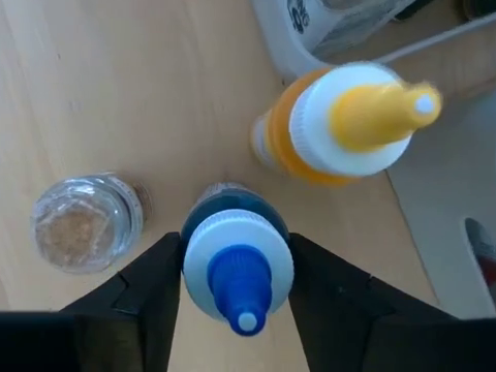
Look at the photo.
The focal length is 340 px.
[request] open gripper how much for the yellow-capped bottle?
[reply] about 0.04 m
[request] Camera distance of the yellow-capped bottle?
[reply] about 0.08 m
